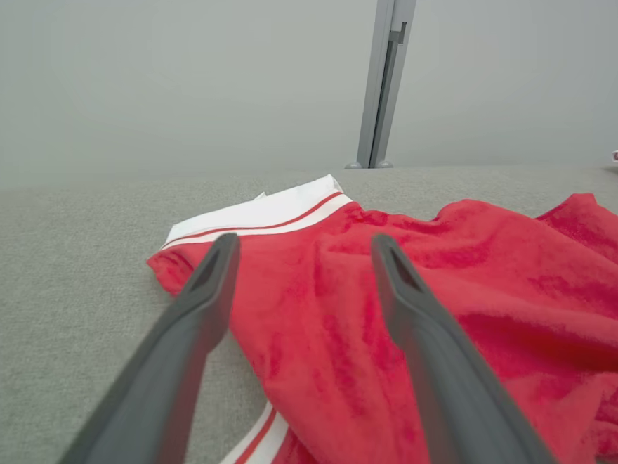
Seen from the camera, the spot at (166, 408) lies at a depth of 6.0 centimeters.
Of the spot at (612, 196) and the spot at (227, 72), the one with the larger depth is the spot at (227, 72).
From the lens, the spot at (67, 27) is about 52.1 centimeters away.
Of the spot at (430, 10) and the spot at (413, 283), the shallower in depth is the spot at (413, 283).
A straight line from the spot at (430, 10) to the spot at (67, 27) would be 60.1 centimeters long.
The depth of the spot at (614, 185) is 40.1 centimeters.
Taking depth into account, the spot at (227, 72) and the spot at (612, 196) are 58.5 centimeters apart.
